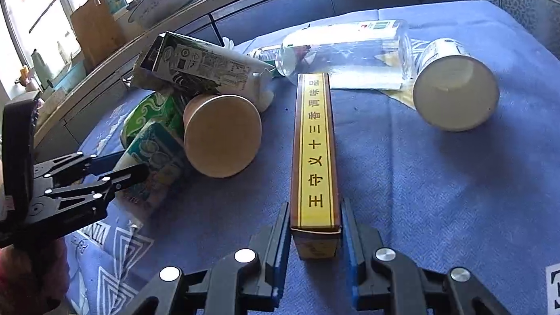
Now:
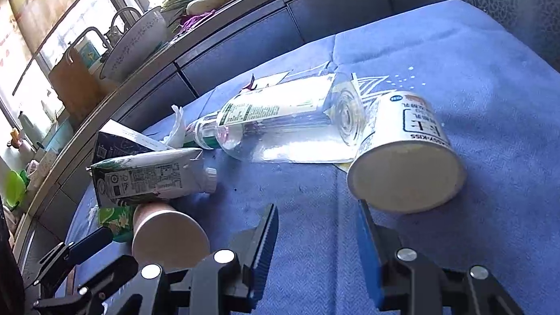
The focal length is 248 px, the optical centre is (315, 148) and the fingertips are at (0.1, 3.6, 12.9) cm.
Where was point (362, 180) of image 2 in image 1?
[424, 90]
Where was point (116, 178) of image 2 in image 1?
[186, 52]
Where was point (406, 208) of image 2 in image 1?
[449, 125]
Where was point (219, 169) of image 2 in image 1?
[274, 91]
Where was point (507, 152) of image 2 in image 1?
[524, 101]
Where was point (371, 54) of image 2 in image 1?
[412, 25]
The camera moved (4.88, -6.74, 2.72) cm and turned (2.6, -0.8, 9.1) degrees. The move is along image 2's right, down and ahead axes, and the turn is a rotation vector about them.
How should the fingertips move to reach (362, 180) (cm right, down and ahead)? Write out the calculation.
Match in image 1: (424, 90)
Lens distortion: too large to triangulate
Depth ≈ 13.8 cm
Right of the camera = (x - centre x) × depth / focal length = (362 - 315) × 13.8 / 248 = 2.6 cm
Down from the camera = (y - centre y) × depth / focal length = (180 - 148) × 13.8 / 248 = 1.8 cm
From the fingertips = (right, down, depth) - fingertips = (2.6, 1.8, 13.8) - (0.1, 3.6, 12.9) = (2.5, -1.8, 0.9) cm
Between the fingers? maybe
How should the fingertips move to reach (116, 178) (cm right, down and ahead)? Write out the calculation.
Match in image 1: (186, 52)
Lens distortion: too large to triangulate
Depth ≈ 17.5 cm
Right of the camera ≈ -18.6 cm
Down from the camera ≈ 2.8 cm
From the fingertips = (right, down, depth) - fingertips = (-18.6, 2.8, 17.5) - (0.1, 3.6, 12.9) = (-18.7, -0.8, 4.6) cm
Between the fingers? no
